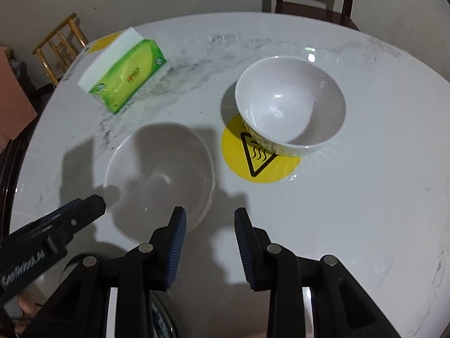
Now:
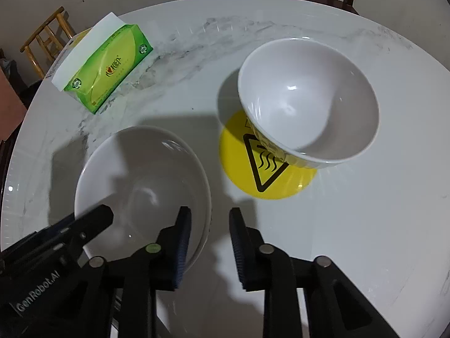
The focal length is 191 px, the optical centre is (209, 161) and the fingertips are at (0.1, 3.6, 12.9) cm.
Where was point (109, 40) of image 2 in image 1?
[130, 52]
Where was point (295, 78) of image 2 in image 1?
[282, 88]
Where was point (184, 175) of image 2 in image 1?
[194, 163]
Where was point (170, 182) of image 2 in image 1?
[182, 169]
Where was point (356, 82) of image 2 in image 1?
[331, 89]
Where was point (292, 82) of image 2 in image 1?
[280, 91]
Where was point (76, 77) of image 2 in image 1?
[101, 82]
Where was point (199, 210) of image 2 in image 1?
[205, 191]
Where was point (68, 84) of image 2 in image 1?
[94, 88]
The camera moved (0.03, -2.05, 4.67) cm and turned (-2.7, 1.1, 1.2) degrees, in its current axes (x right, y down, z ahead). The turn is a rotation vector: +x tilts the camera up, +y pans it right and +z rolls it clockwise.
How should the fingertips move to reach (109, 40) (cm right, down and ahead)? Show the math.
In image 1: (130, 52)
Lens distortion: too large to triangulate
Estimated depth ~ 19.2 cm
Right of the camera ~ -13.5 cm
Down from the camera ~ -16.3 cm
Offset = (right, down, depth) - fingertips = (-13.5, -16.3, 19.2) - (0.1, 3.6, 12.9) = (-13.6, -19.9, 6.3) cm
Between the fingers? no
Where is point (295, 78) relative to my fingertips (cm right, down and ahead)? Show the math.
In image 1: (282, 88)
Lens distortion: too large to triangulate
Estimated depth ~ 15.8 cm
Right of the camera ~ 8.3 cm
Down from the camera ~ -8.0 cm
Offset = (right, down, depth) - fingertips = (8.3, -8.0, 15.8) - (0.1, 3.6, 12.9) = (8.2, -11.6, 2.9) cm
Between the fingers? no
